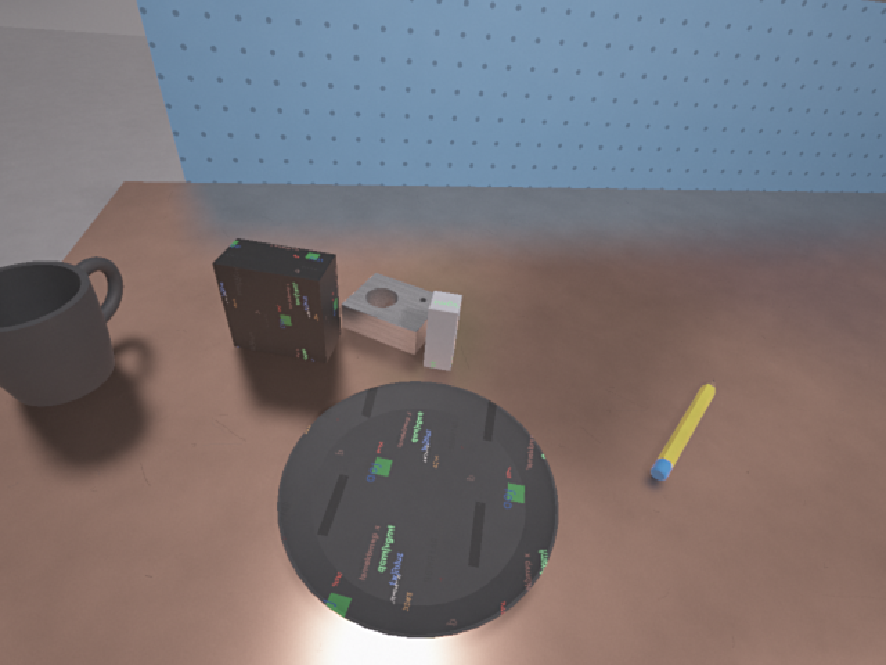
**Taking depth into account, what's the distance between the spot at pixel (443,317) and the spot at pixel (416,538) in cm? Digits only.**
14.0

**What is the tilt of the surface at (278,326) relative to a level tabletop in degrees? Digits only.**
90

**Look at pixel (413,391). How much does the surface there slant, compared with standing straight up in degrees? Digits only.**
57

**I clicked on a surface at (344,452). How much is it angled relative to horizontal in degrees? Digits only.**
0

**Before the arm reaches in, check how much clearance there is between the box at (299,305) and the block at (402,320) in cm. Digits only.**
0.9

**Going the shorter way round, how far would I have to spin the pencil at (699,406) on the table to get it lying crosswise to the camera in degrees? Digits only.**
49

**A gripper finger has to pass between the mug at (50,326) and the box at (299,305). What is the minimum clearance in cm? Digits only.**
7.1

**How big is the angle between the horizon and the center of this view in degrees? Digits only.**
40

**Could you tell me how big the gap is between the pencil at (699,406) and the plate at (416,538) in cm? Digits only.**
6.9

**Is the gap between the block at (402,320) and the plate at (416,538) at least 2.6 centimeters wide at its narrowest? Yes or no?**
yes

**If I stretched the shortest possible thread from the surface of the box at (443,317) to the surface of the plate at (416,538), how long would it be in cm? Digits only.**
2.5

